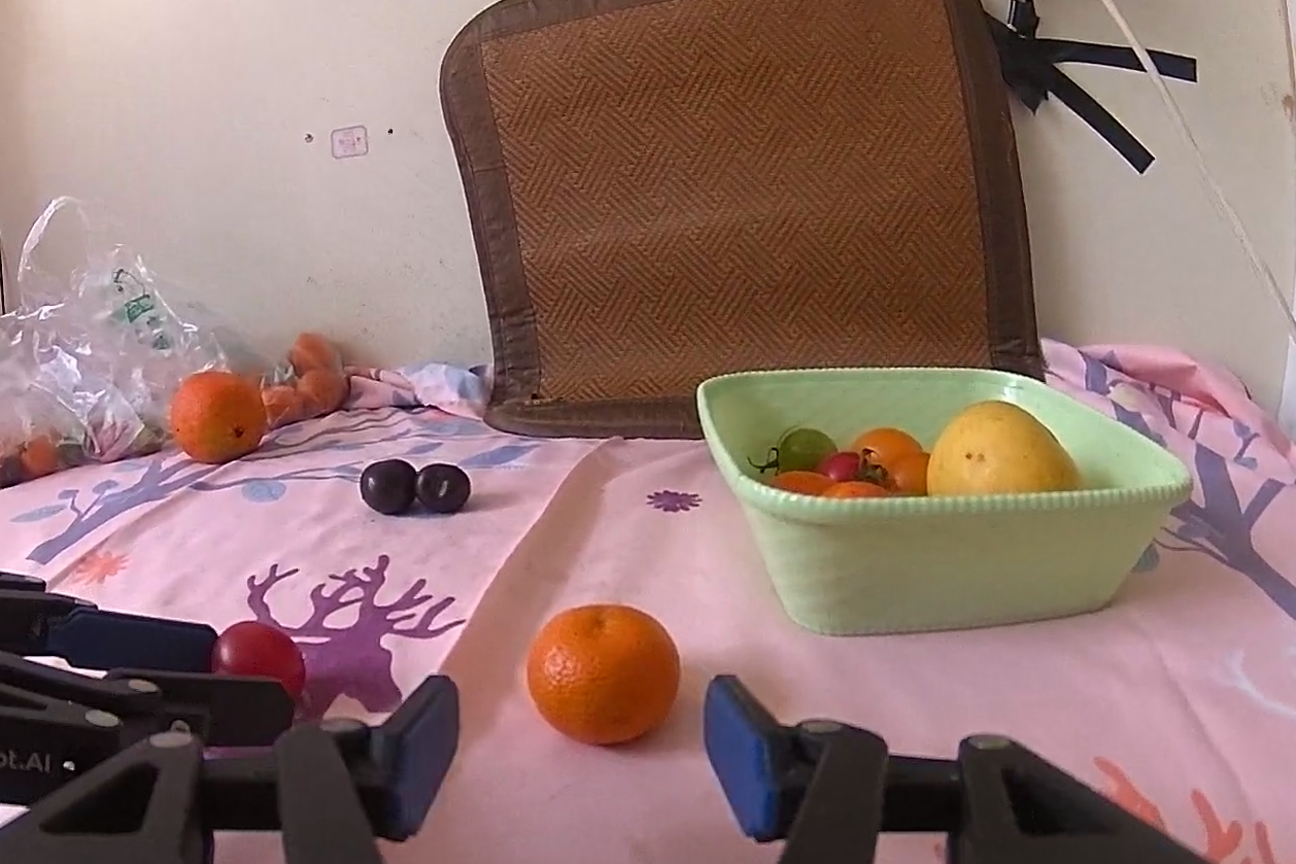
farther of the yellow fruit at pixel [993, 447] and the orange at pixel [604, 669]	yellow fruit
estimated width of the orange at pixel [604, 669] (centimeters)	4
Euclidean the red tomato at pixel [248, 651]–the green basket at pixel [901, 562] (centimeters)	19
